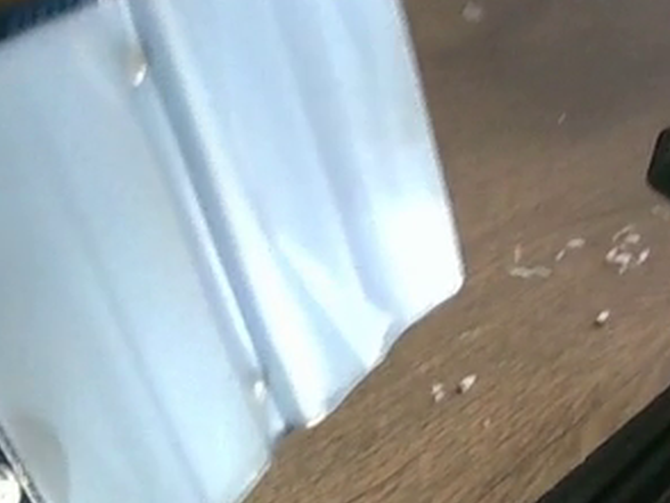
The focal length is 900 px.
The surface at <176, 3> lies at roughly 6.2 inches from the camera.
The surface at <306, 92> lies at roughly 7.1 inches from the camera.
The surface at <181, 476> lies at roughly 6.2 inches from the camera.
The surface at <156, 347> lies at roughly 6.1 inches from the camera.
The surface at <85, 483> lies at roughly 5.5 inches from the camera.
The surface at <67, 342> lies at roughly 5.5 inches from the camera.
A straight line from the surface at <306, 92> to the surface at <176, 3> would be 1.3 inches long.
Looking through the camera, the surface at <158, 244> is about 6.1 inches away.
